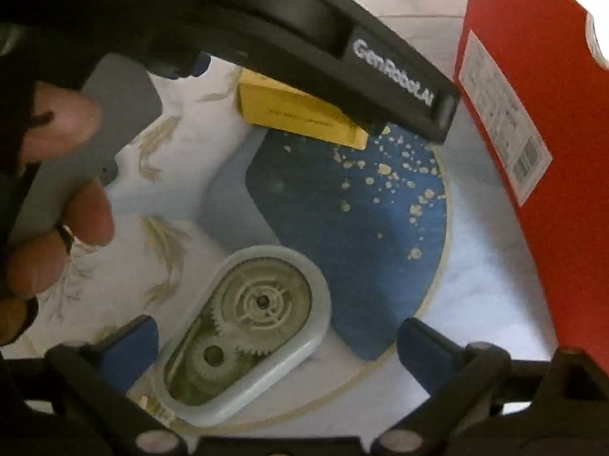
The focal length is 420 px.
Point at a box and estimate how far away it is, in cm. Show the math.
Pixel: (272, 104)
Edge pixels: (238, 92), (366, 140)
Size in the image = √((366 − 238)² + (140 − 92)²) = 137 px
Real size ≈ 7.2 cm
Distance from the camera = focal length × real size / size in the image = 420 × 7.2 / 137 = 22.1 cm
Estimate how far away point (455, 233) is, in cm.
18.6
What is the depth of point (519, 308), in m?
0.163
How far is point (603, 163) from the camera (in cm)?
11.7
